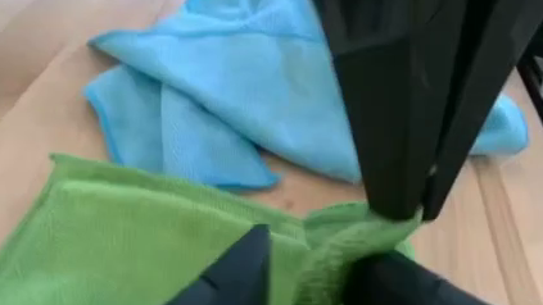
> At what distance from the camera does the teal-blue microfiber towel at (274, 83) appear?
298 millimetres
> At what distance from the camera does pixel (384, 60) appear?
86 millimetres
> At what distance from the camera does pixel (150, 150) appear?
261 millimetres
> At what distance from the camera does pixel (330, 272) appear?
90 millimetres
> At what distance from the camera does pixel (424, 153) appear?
87 millimetres
